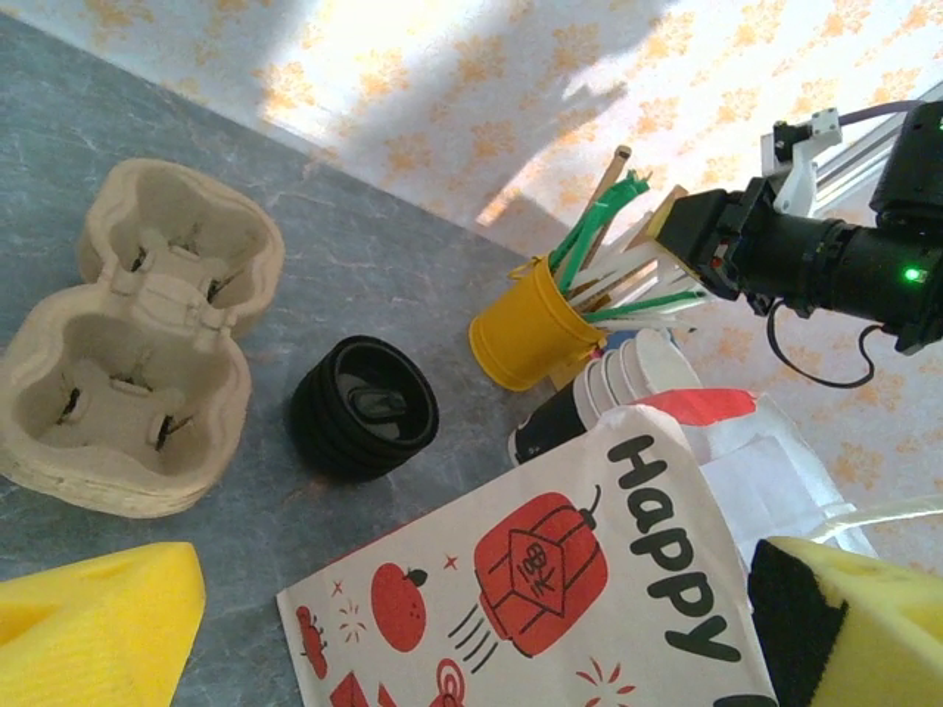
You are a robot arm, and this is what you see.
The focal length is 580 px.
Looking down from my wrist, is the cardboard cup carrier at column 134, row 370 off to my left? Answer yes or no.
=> yes
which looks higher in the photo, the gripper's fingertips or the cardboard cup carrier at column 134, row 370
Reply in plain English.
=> In the photo, the cardboard cup carrier at column 134, row 370 appears higher than the gripper's fingertips.
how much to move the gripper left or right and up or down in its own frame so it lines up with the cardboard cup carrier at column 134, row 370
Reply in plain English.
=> The alignment correction needed for the cardboard cup carrier at column 134, row 370 in the end effector's frame is 18.3 centimetres to the left and 7.1 centimetres down.
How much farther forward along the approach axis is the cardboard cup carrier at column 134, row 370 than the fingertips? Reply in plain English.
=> In the gripper's forward direction, the gap from the tips to the cardboard cup carrier at column 134, row 370 measures 20.5 centimetres.
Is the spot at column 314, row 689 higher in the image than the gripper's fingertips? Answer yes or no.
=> No.
